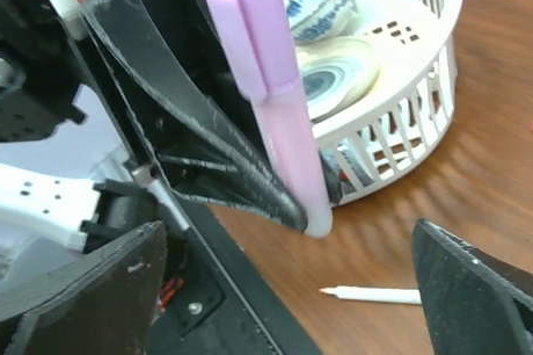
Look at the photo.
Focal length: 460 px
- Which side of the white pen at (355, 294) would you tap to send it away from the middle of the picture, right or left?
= left
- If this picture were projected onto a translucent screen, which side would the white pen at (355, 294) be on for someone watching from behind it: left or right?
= left
